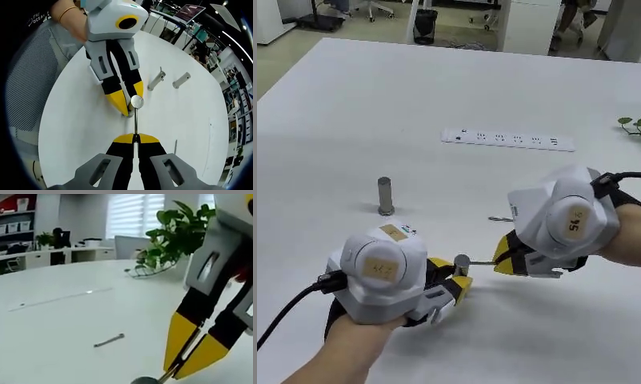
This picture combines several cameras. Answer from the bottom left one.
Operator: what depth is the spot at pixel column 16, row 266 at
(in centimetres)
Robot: Roughly 373.1 cm.
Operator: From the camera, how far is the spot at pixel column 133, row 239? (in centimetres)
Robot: Somewhere near 178.5 cm.
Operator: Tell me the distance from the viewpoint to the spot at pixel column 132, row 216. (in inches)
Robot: Roughly 147.8 in.
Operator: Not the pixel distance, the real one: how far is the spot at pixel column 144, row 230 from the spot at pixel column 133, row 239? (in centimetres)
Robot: Straight line: 185.1 cm.
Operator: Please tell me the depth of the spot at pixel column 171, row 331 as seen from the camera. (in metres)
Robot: I'd say 0.132 m.
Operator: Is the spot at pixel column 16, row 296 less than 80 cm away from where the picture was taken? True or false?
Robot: True
